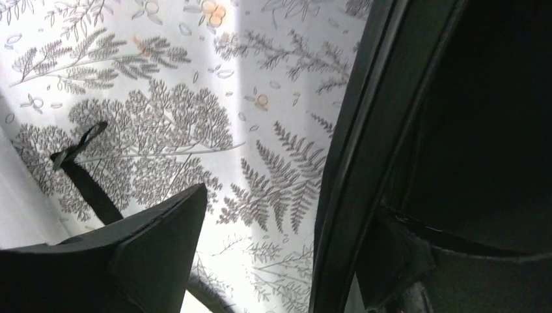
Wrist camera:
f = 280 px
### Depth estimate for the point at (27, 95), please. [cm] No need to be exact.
18 cm

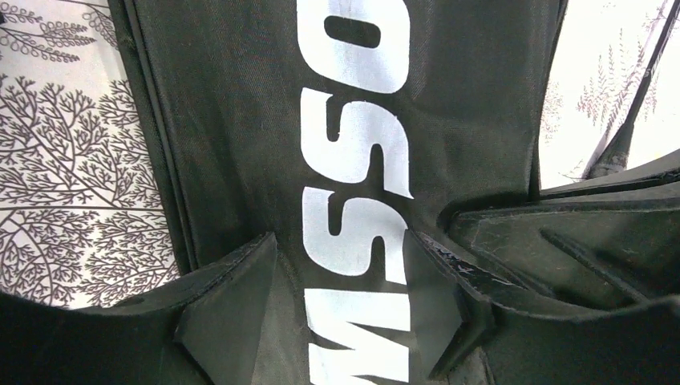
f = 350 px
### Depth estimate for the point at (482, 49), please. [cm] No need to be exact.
19 cm

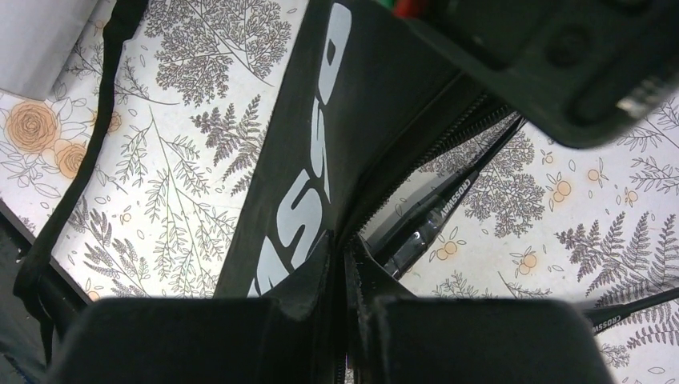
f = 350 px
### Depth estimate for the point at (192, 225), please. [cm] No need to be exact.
26 cm

